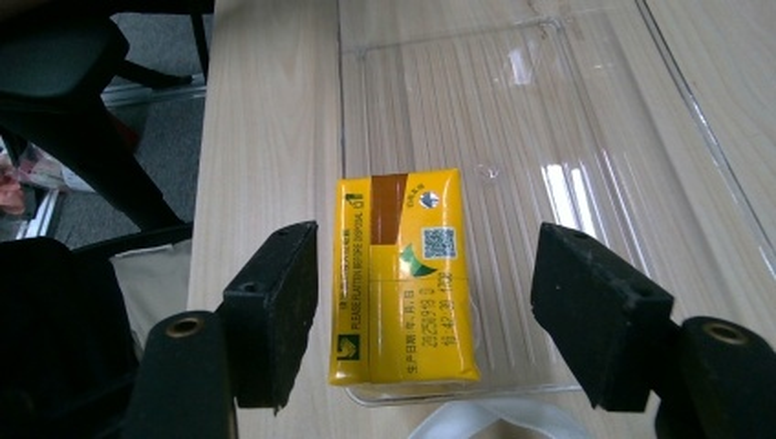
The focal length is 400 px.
### Am I right that the yellow juice box is wider than 2 centimeters?
A) Yes B) No
A) Yes

### Tell me the actual length of the yellow juice box.
A) 11.0 centimeters B) 6.1 centimeters
B) 6.1 centimeters

### How far is the yellow juice box from me, looking through this camera?
A) 5.4 centimeters B) 11.0 centimeters C) 2.6 centimeters D) 22.6 centimeters
B) 11.0 centimeters

